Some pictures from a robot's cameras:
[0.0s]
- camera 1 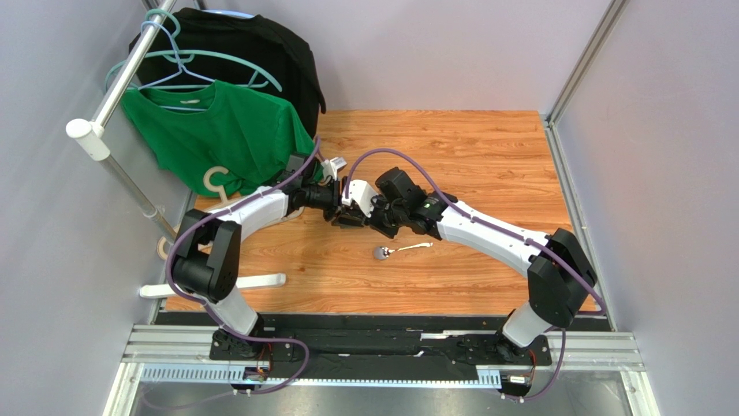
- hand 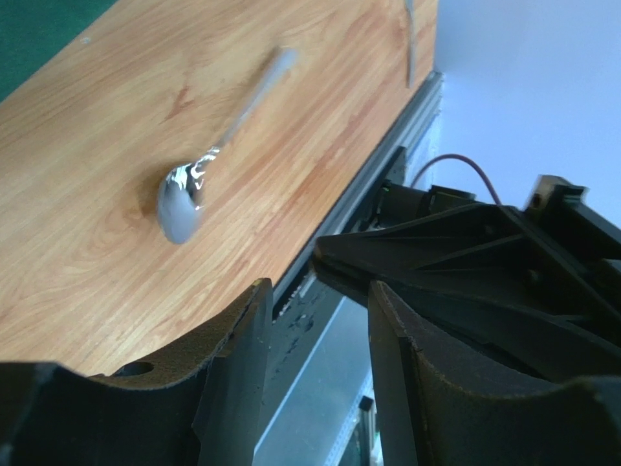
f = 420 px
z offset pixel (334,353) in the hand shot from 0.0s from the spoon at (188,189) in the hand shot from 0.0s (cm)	35.0
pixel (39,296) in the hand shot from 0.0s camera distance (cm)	19.4
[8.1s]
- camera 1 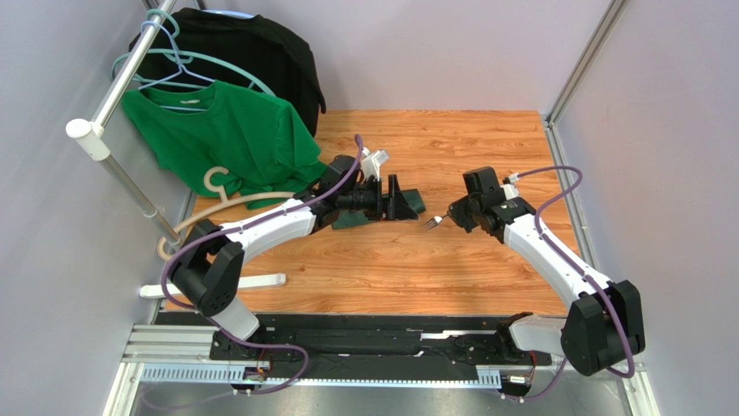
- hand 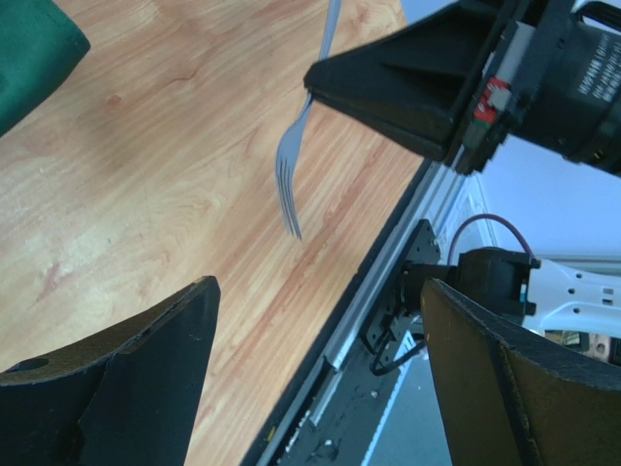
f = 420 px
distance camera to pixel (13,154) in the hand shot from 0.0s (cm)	16.8
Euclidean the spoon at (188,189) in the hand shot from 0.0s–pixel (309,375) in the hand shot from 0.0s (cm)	35.6
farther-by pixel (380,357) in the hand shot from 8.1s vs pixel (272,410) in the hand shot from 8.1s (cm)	11.0
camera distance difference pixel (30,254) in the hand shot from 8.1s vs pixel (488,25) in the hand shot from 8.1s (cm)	3.4
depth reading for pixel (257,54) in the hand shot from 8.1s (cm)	35.0
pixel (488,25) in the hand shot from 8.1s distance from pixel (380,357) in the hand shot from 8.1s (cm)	36.3
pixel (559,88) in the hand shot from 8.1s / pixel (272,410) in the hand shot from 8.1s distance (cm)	31.3
